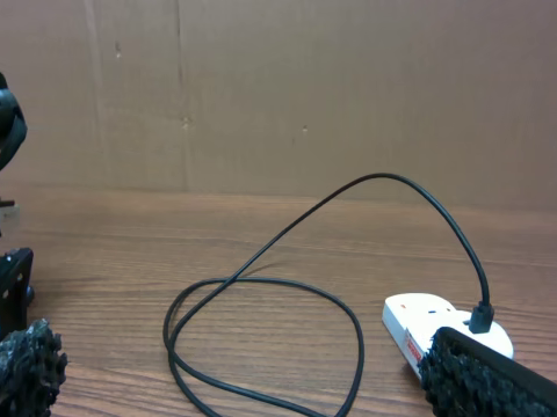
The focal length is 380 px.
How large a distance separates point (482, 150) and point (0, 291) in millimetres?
633

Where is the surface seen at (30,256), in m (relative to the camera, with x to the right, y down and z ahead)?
(-0.220, 0.043, 0.316)

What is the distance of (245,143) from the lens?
1.987 ft

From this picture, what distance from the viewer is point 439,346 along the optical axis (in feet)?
0.309

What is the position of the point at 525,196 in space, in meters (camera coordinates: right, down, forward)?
(0.386, -0.019, 0.621)

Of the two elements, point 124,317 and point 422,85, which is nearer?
point 124,317

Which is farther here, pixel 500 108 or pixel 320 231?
pixel 500 108

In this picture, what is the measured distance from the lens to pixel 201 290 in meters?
0.401

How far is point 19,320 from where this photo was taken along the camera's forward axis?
31.3 cm

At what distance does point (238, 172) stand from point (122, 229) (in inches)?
8.31

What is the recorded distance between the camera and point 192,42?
54.7 cm

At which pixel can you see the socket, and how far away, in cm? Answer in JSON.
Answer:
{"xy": [426, 324], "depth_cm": 29.9}

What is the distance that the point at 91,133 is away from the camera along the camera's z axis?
1.996 ft

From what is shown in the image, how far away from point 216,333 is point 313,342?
0.293ft

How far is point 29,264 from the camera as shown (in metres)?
0.313

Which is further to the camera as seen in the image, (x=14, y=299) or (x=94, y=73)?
(x=94, y=73)

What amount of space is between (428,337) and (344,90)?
1.283 feet

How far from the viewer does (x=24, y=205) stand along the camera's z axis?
0.570 m
